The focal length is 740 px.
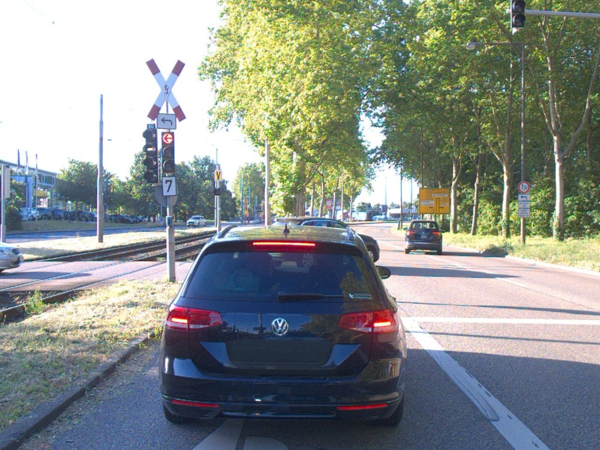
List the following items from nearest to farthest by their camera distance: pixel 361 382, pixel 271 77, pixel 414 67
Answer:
pixel 361 382 → pixel 271 77 → pixel 414 67

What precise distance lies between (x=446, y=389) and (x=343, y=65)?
30.2 m

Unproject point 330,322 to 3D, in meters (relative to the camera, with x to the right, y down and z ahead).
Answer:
(0.19, 0.59, 4.73)

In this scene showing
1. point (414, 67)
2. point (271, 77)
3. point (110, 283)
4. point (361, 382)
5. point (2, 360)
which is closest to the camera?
point (361, 382)

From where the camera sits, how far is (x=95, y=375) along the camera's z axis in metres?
6.83

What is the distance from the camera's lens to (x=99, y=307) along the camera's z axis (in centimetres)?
1154

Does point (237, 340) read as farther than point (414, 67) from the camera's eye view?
No

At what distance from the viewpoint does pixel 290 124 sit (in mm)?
41873

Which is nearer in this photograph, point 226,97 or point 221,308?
point 221,308

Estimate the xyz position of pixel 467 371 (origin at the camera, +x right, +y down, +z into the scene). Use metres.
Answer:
(1.74, 1.44, 7.69)

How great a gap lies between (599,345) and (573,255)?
18.4m

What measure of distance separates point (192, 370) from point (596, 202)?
164ft

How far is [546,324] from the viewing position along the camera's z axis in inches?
444

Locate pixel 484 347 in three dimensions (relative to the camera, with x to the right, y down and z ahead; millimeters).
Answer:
(2248, 1432, 9041)

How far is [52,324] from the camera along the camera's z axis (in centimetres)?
988

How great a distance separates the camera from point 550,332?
10.3 m

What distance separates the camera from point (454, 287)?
17415 millimetres

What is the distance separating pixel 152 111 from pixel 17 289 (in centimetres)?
457

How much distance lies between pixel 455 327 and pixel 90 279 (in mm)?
10458

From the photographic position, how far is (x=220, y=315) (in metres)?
4.79

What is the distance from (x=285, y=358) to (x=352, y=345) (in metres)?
0.44

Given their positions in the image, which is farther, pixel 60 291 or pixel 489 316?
pixel 60 291

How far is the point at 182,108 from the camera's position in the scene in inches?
615
